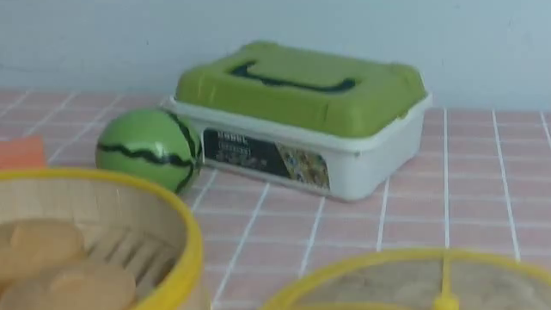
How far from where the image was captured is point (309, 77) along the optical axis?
632 mm

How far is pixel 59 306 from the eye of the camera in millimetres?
384

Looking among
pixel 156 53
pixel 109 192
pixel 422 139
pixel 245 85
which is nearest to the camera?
pixel 109 192

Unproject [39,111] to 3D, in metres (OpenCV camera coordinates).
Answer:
(-0.237, -0.044, 0.821)

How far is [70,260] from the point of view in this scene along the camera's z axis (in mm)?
431

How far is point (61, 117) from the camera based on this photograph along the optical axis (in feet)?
2.636

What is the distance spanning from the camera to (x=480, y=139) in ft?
2.341

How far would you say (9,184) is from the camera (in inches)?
21.42

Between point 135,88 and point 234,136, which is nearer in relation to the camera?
point 234,136

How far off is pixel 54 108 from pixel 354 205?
1.220ft

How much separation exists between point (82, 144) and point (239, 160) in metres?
0.165

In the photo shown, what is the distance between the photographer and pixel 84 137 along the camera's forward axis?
2.479 feet

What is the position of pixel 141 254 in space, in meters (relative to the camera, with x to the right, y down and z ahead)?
(-0.085, 0.063, 0.508)

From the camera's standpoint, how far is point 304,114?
601mm

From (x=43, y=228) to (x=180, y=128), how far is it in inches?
7.24

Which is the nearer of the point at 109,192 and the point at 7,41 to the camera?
the point at 109,192

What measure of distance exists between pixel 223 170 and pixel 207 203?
5.8 centimetres

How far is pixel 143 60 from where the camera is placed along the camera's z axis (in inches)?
32.94

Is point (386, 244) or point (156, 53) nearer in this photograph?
point (386, 244)

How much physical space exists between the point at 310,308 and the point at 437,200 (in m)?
0.203

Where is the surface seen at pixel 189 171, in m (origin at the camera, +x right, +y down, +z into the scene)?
(-0.065, 0.013, 0.607)

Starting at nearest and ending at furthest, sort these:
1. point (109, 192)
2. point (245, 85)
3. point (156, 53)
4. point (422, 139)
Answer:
point (109, 192) → point (245, 85) → point (422, 139) → point (156, 53)

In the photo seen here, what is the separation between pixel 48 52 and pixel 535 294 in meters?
0.596
